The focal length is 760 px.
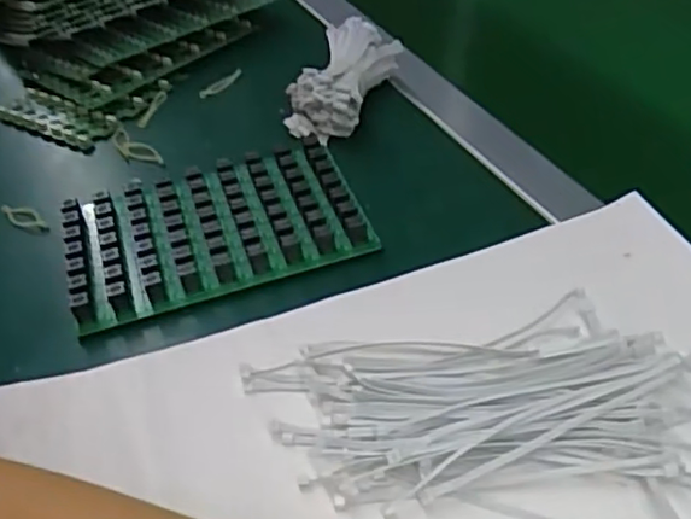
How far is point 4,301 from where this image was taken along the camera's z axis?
18.82 inches

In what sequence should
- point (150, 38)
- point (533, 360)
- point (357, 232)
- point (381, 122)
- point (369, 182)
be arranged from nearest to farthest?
point (533, 360), point (357, 232), point (369, 182), point (381, 122), point (150, 38)

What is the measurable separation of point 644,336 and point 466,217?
0.141 meters

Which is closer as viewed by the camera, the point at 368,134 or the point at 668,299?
the point at 668,299

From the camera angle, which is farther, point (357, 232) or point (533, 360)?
point (357, 232)

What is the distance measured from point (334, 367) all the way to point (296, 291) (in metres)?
0.072

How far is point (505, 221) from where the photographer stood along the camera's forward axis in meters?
0.486

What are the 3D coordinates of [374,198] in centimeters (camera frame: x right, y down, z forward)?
(2.0, -4.2, 52.0)

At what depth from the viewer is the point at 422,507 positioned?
0.350 meters

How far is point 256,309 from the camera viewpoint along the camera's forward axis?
45.4cm

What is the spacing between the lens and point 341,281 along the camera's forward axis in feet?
1.523

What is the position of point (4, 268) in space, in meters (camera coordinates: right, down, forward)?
(-0.228, 0.006, 0.503)

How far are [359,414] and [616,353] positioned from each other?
0.456ft

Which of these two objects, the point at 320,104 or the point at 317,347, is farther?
the point at 320,104

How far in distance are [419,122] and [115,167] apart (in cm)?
23.6

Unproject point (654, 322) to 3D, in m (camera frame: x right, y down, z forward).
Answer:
(0.167, 0.034, 0.412)

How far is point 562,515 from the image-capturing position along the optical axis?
13.55 inches

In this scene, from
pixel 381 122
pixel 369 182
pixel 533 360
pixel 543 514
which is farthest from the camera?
pixel 381 122

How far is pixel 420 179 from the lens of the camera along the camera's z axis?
1.753 feet

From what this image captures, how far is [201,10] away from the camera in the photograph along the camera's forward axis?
70.1cm

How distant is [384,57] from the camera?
604 mm

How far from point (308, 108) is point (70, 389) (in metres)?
0.268

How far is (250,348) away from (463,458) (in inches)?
5.35
